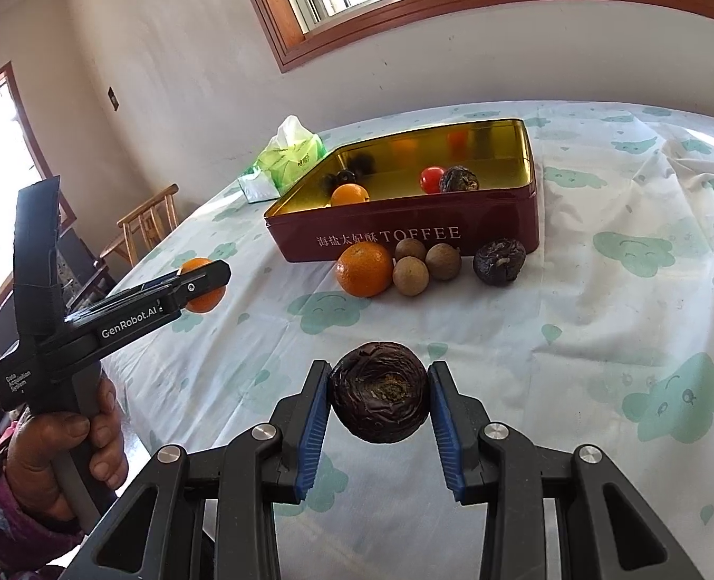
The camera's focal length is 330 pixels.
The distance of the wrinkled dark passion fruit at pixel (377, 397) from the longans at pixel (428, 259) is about 12.5 centimeters.
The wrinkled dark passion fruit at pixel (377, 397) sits 10.5 centimeters from the camera.
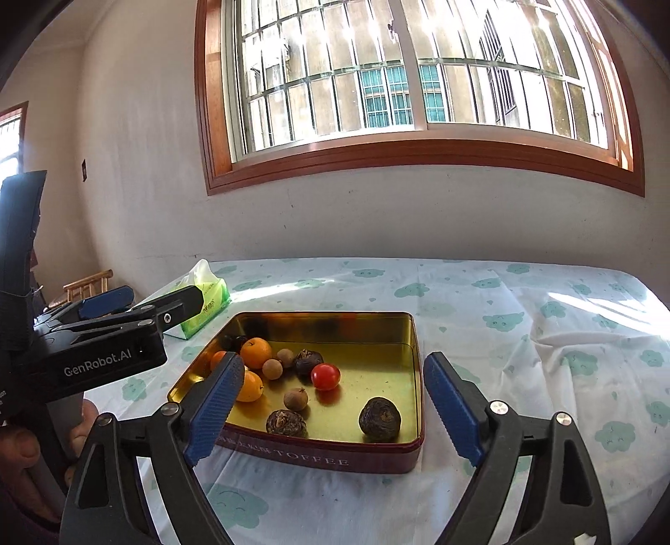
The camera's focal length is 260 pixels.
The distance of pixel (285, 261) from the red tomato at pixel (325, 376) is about 45.6 centimeters.
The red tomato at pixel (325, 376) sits 25.4 centimeters from the camera.
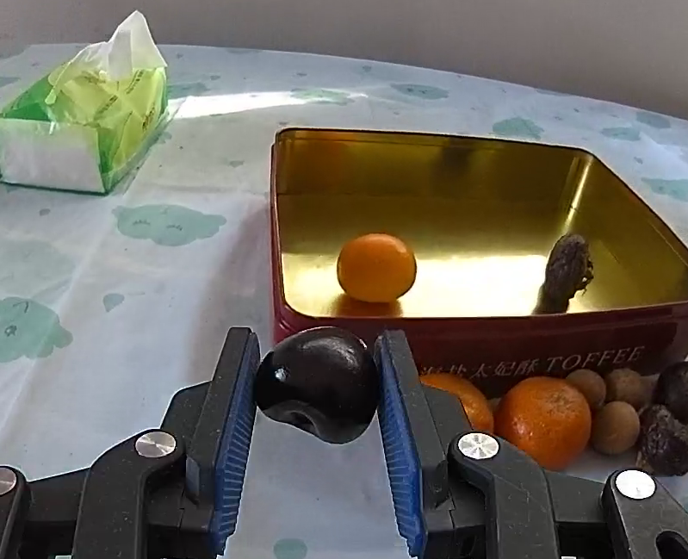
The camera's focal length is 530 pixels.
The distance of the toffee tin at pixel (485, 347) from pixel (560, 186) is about 22.0 centimeters.
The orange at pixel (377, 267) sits 26.6 centimeters from the camera.
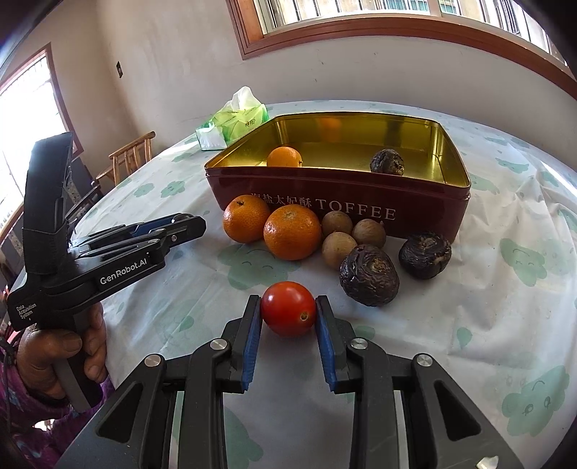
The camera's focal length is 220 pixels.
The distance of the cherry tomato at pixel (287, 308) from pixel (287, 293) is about 0.8 centimeters.
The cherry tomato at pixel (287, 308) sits 10.2 centimeters from the camera.
